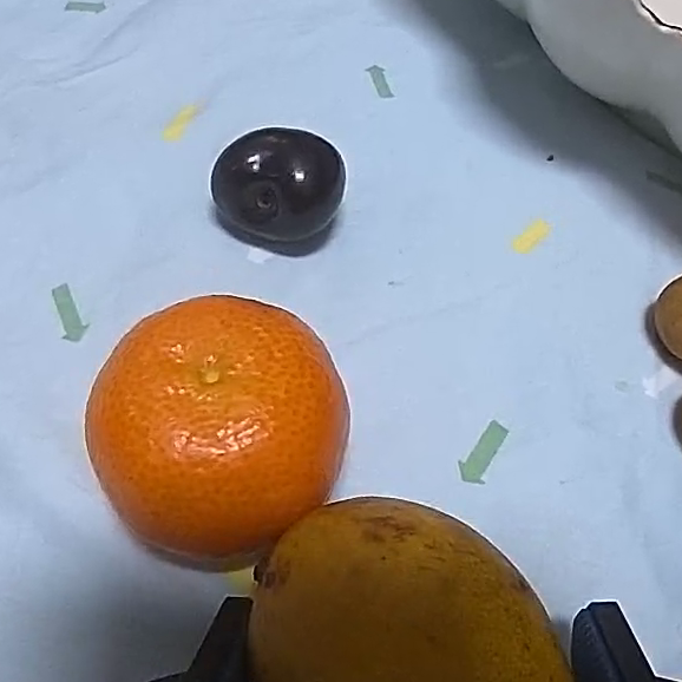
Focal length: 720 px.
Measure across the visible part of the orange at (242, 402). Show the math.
Physical span ≈ 4.4 cm
Edge pixels: (115, 510), (319, 338)
Apparent span = √((319 − 115)² + (510 − 338)²) = 267 px
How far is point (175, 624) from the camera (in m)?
0.121
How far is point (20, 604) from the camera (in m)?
0.116
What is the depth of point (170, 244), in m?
0.156
